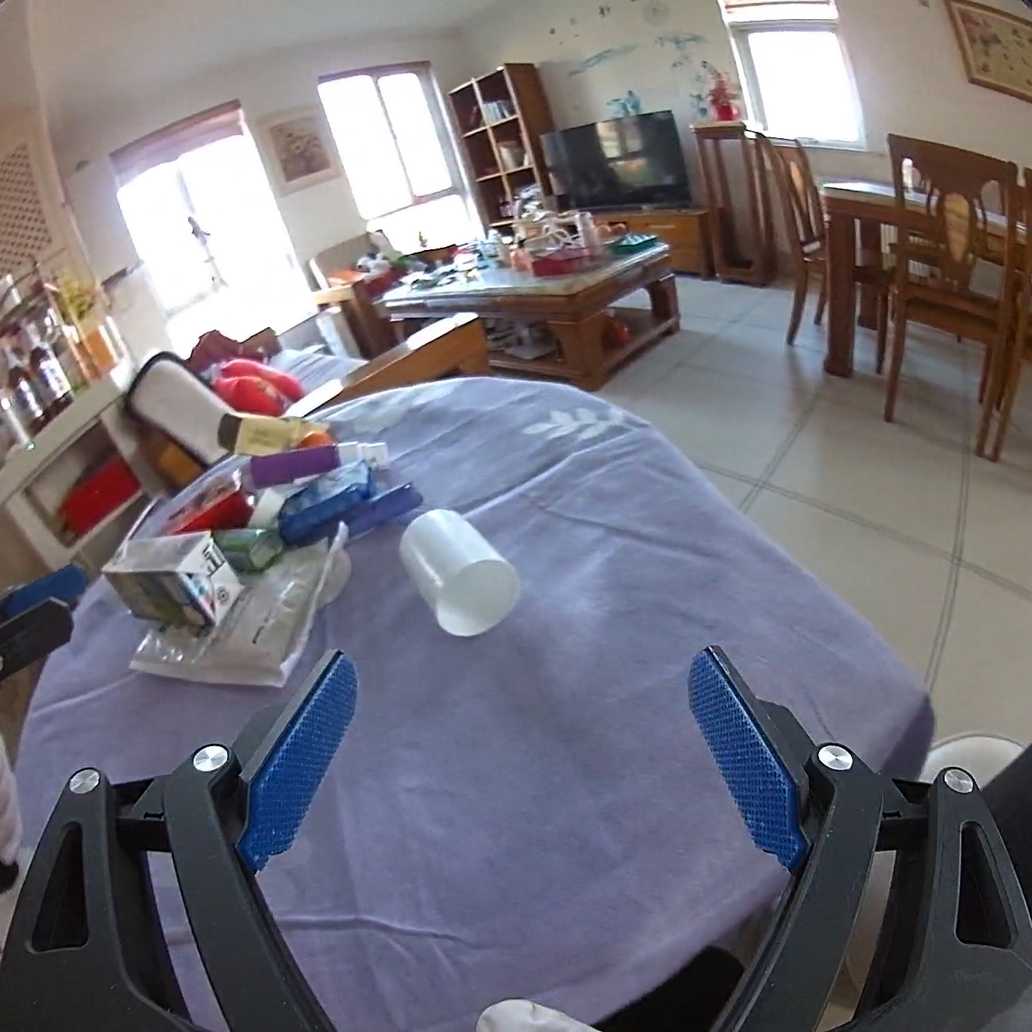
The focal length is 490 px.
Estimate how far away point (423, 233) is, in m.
3.425
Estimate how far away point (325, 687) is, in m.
0.098
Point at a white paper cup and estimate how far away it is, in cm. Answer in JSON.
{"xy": [467, 586], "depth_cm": 21.7}
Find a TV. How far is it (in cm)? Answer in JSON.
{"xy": [618, 163], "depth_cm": 286.2}
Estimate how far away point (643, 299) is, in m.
2.379
